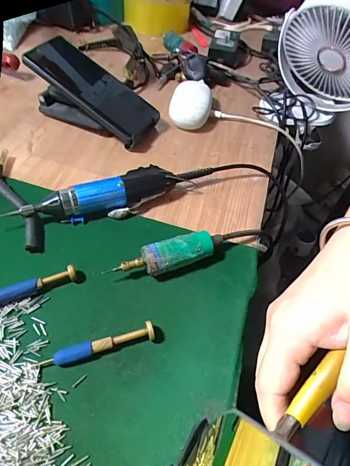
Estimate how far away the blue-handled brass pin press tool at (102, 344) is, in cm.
27.7
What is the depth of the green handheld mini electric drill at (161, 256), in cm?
32.7
